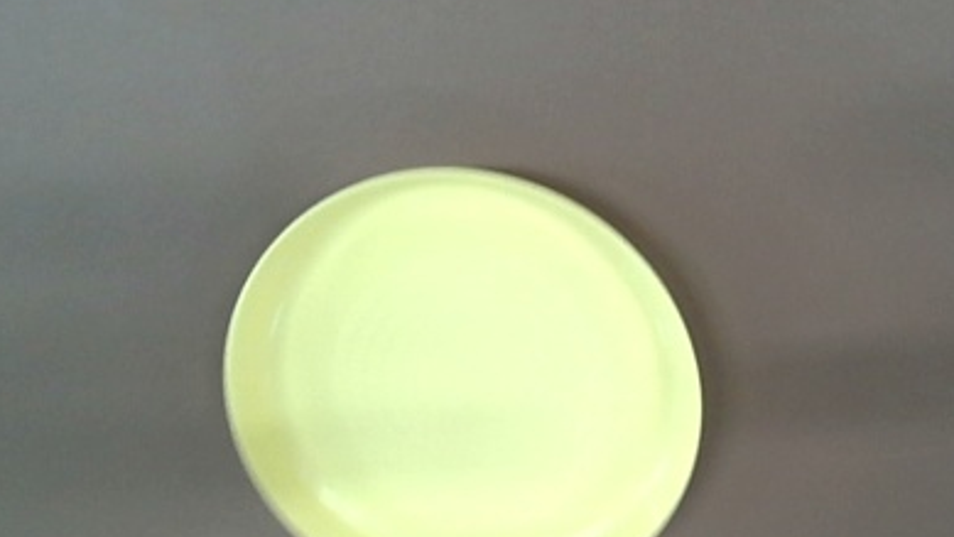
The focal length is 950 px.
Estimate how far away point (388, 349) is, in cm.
37.0
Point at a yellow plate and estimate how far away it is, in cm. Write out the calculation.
Location: (462, 376)
Endpoints: (226, 391), (700, 391)
Span in pixels = 700 - 226 = 474 px
Actual span ≈ 18.4 cm
Distance from the camera = focal length * actual span / span in pixels = 950 * 18.4 / 474 = 36.9 cm
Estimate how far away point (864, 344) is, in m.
0.360
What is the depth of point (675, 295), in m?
0.358
